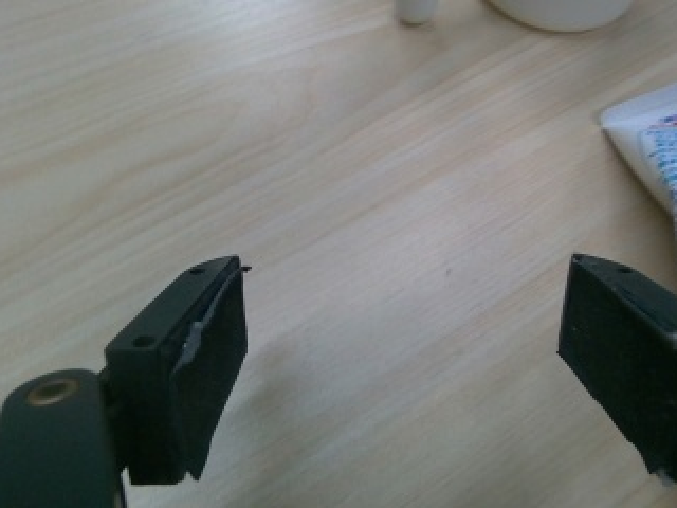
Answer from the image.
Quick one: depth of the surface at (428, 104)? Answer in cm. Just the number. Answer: 16.9
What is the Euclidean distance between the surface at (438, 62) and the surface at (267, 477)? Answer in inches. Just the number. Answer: 6.1
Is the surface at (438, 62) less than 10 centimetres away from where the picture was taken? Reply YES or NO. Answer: NO.
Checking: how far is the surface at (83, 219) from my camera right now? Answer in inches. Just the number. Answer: 5.8
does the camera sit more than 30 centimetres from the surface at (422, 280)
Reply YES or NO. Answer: NO.
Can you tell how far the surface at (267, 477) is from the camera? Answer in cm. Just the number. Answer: 12.0
